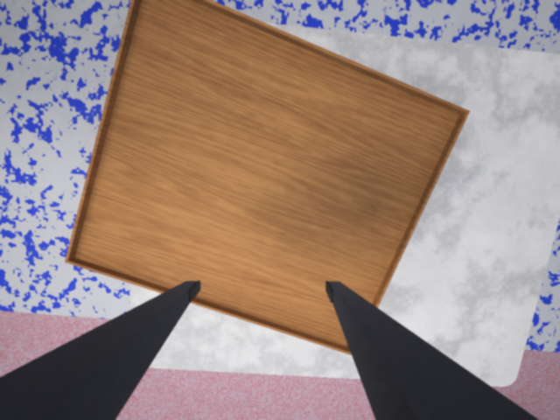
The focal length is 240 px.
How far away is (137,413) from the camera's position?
1.042 metres

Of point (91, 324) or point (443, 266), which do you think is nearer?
point (443, 266)

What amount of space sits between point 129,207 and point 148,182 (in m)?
0.032

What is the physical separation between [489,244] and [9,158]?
493 millimetres

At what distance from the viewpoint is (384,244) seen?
0.832ft

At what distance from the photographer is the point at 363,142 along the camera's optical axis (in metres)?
0.237

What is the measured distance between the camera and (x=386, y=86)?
22.9 centimetres

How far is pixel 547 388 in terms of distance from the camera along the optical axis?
1.073 m

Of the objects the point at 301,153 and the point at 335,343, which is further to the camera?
the point at 335,343

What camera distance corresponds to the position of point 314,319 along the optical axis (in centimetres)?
26.5

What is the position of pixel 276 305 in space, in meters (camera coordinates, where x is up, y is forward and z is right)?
(-0.103, 0.262, -0.004)

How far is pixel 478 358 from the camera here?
0.282m

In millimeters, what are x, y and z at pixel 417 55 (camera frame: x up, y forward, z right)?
(145, 228, 129)

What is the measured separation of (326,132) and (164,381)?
4.064 feet

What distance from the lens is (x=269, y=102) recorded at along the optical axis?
0.750ft

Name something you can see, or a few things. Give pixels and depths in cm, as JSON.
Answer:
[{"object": "tray", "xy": [255, 168], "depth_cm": 23.8}]

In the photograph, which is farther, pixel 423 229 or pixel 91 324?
pixel 91 324

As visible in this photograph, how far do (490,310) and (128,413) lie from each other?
1.396 m
